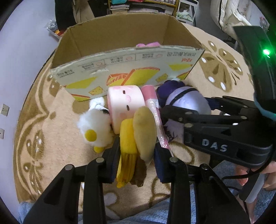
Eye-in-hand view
**Quick one: depth of the beige patterned rug at column 57, row 138?
Options: 36.9 centimeters | 7.9 centimeters | 17.1 centimeters**
17.1 centimeters

**Depth estimate for the doll at column 187, row 98, please.
Options: 6.3 centimeters | 13.4 centimeters**
13.4 centimeters

**Which one is closer up, the open cardboard box at column 127, row 75 or the white fluffy plush at column 93, row 125?
Options: the white fluffy plush | the open cardboard box**
the white fluffy plush

**Along the viewing direction, how far away is the spot at pixel column 55, row 88?
Options: 13.5 centimeters | 22.1 centimeters**
22.1 centimeters

